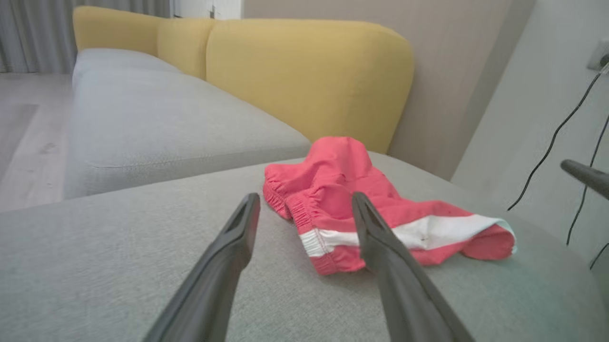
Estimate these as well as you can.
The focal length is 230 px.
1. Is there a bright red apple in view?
No.
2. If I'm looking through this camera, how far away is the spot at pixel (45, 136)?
Approximately 107.6cm.
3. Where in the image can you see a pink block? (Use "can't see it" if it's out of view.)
can't see it
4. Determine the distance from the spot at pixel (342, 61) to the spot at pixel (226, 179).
Approximately 49.7cm.
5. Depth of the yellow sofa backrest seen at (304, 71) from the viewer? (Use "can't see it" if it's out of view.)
Approximately 73.9cm.
